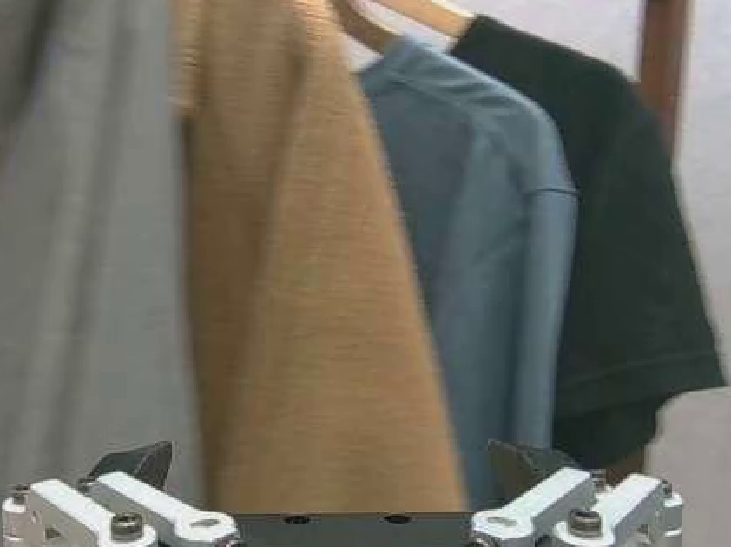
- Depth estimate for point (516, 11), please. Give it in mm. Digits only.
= 961
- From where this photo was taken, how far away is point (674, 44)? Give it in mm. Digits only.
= 597
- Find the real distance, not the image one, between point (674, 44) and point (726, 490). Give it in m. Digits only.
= 0.603
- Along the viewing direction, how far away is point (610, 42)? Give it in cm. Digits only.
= 93.7
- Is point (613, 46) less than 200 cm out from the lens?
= yes
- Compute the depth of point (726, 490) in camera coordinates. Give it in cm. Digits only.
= 91.4
